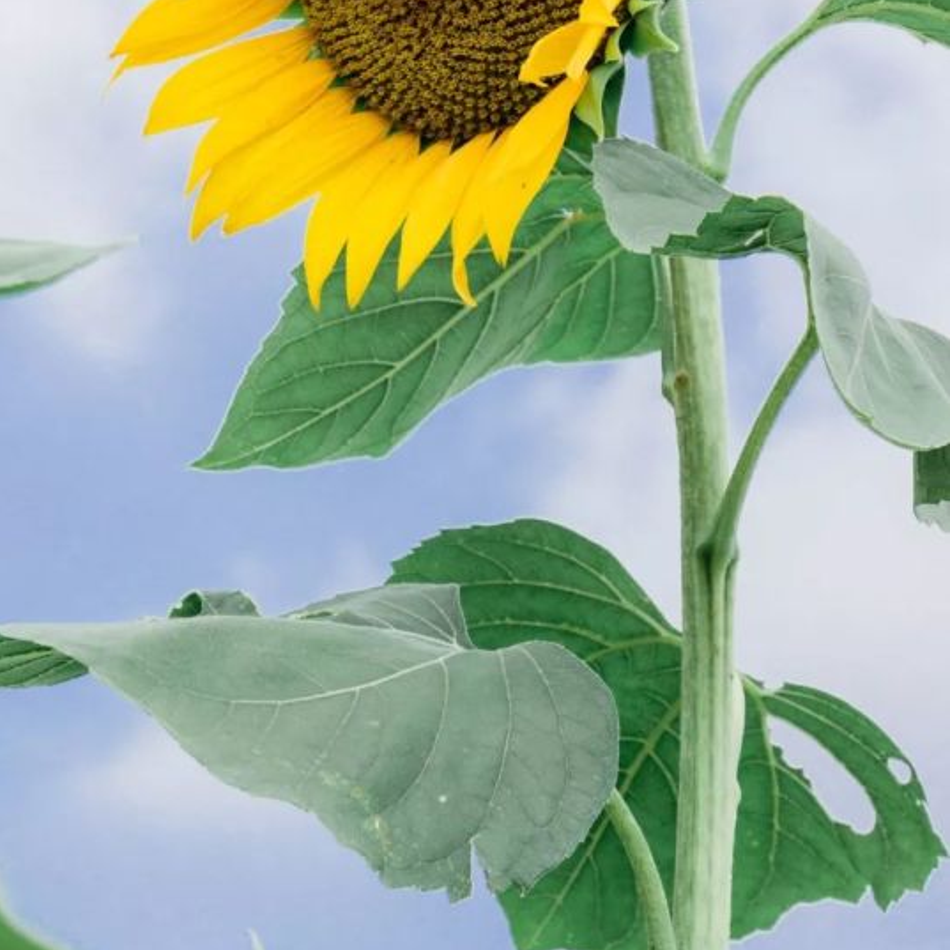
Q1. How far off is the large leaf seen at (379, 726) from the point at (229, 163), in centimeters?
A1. 20.8 centimetres

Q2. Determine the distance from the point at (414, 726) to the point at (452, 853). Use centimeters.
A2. 2.9 centimetres

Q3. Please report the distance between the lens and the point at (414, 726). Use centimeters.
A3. 71.9 centimetres

